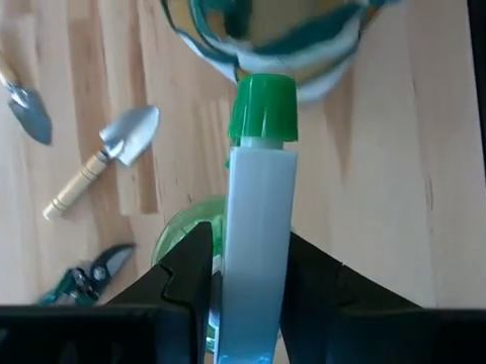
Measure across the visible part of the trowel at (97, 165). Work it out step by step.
Real span ≈ 18.2 cm
Endpoints: (46, 217), (156, 107)
Span in the image = sqrt((156 - 46)^2 + (217 - 107)^2) = 156 px
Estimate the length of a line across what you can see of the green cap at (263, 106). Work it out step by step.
Real span ≈ 1.5 cm
Endpoints: (262, 136), (266, 74)
Span in the image = sqrt((266 - 262)^2 + (136 - 74)^2) = 62 px
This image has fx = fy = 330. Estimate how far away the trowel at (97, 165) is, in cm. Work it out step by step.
Depth = focal length * real span / span in the image = 330 * 18.2 / 156 = 38.5 cm
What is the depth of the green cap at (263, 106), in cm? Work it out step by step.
Depth = focal length * real span / span in the image = 330 * 1.5 / 62 = 8.0 cm
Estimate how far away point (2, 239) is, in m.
0.40
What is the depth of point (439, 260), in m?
0.30
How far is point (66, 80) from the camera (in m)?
0.38
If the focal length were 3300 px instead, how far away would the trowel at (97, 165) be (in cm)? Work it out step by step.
Depth = focal length * real span / span in the image = 3300 * 18.2 / 156 = 385.0 cm
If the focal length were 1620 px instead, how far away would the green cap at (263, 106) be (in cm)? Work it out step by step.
Depth = focal length * real span / span in the image = 1620 * 1.5 / 62 = 39.2 cm
